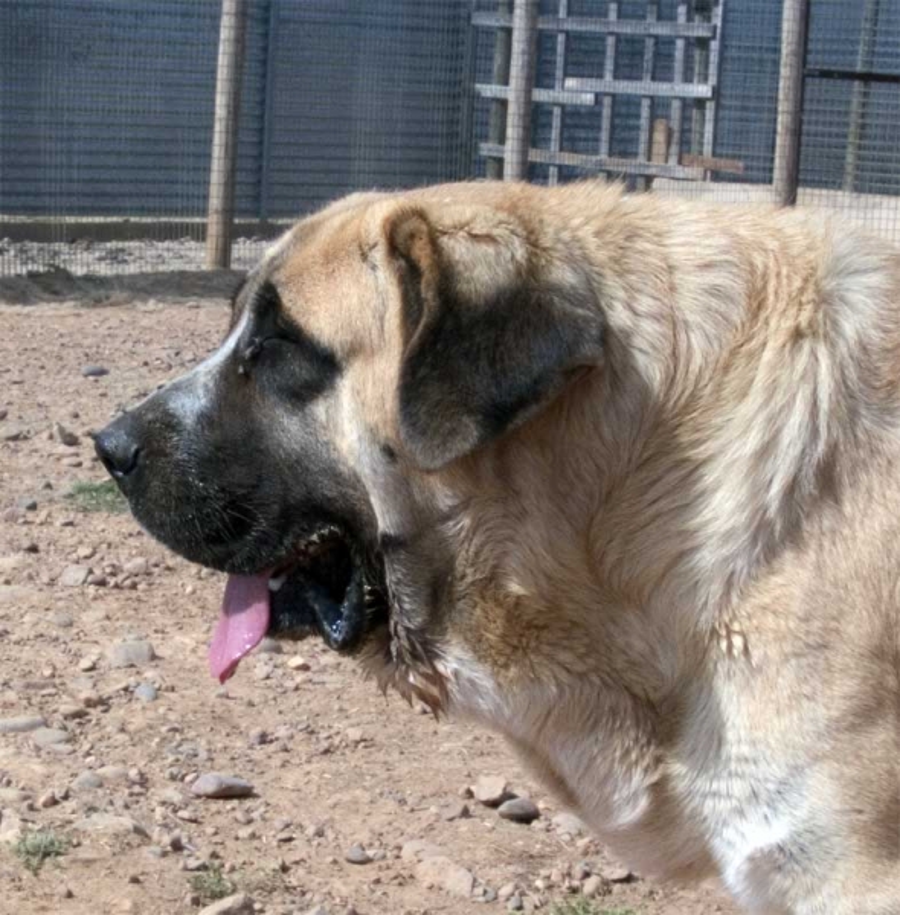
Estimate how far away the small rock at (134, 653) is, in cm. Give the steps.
Edges: (106, 655), (154, 650)
Actual size ~ 15.6 cm
Size in the image = sqrt((154 - 106)**2 + (655 - 650)**2) = 48 px
Focal length ~ 1660 px
Depth = focal length * actual size / size in the image = 1660 * 15.6 / 48 = 539.5 cm
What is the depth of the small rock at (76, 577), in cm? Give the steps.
Edges: (60, 576), (89, 576)
Actual size ~ 10.3 cm
Size in the image = 89 - 60 = 29 px
Depth = focal length * actual size / size in the image = 1660 * 10.3 / 29 = 589.6 cm
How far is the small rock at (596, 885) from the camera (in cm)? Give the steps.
Edges: (581, 888), (608, 888)
Actual size ~ 7.0 cm
Size in the image = 608 - 581 = 27 px
Depth = focal length * actual size / size in the image = 1660 * 7.0 / 27 = 430.4 cm
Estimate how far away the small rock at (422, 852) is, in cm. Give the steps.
Edges: (400, 855), (440, 848)
Actual size ~ 10.5 cm
Size in the image = sqrt((440 - 400)**2 + (855 - 848)**2) = 41 px
Depth = focal length * actual size / size in the image = 1660 * 10.5 / 41 = 425.1 cm
